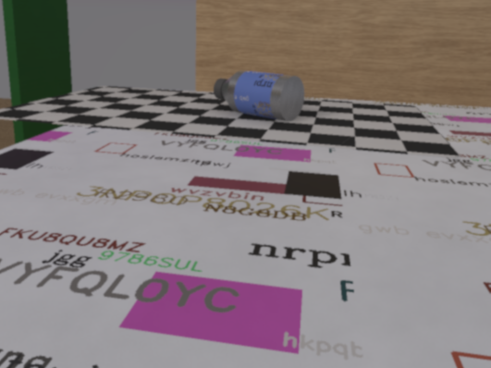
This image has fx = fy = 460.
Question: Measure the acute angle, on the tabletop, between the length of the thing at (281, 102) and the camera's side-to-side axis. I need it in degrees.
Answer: About 38°.

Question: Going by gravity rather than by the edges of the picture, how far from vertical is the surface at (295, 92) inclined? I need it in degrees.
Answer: About 0°.

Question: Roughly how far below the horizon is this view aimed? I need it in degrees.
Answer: About 19°.

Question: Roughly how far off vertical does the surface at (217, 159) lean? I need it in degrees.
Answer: About 90°.

